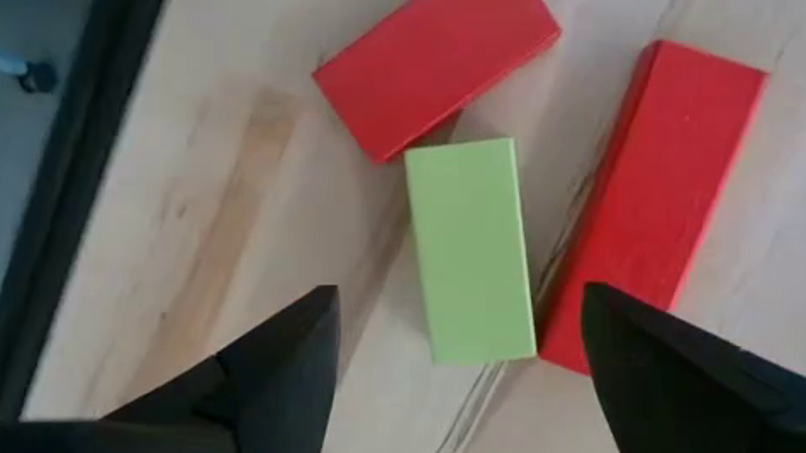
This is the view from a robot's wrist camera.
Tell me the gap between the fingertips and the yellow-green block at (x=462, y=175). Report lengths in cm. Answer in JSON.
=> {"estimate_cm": 4.8}
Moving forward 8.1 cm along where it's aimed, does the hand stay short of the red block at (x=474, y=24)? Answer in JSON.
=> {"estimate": false}
